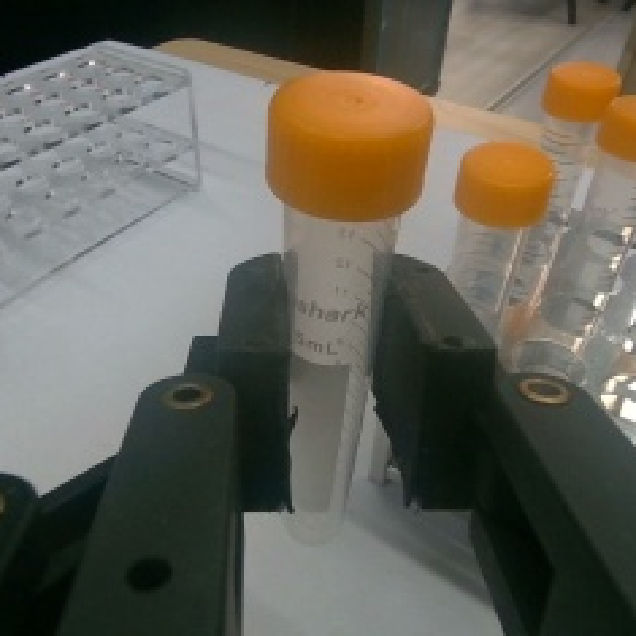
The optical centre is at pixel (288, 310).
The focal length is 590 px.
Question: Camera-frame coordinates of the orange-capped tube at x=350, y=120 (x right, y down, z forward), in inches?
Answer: [0.3, -0.8, 2.6]

